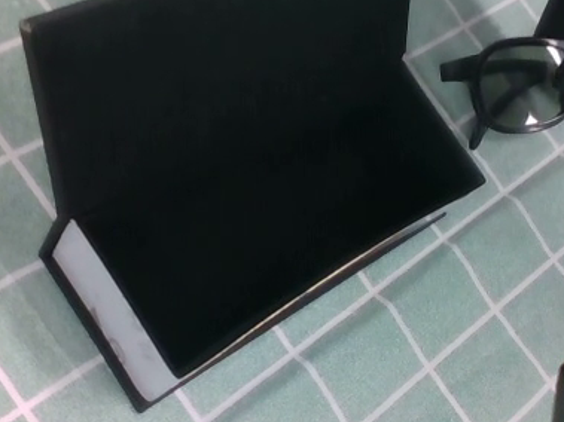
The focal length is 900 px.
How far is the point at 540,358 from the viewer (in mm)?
380

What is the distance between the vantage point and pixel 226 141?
31.3 centimetres

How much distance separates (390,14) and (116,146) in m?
0.123

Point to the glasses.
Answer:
[524,92]

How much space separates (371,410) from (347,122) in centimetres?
11.1

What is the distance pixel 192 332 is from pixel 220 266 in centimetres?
2.6

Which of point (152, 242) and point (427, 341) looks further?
point (427, 341)

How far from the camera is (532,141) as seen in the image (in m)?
0.428

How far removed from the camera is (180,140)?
29.7 centimetres

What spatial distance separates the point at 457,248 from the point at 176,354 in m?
0.153

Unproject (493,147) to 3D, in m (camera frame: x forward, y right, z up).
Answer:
(0.416, 0.098, 0.029)

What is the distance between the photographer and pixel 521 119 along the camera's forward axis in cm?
42.5

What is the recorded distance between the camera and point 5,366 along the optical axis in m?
0.296

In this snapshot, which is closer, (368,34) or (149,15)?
(149,15)

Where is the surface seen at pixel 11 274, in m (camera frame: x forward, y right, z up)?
(0.309, -0.093, -0.022)

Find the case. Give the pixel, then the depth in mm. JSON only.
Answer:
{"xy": [262, 165], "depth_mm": 322}

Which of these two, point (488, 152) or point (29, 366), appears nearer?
point (29, 366)

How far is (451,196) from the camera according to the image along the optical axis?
1.150ft

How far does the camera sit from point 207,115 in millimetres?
299
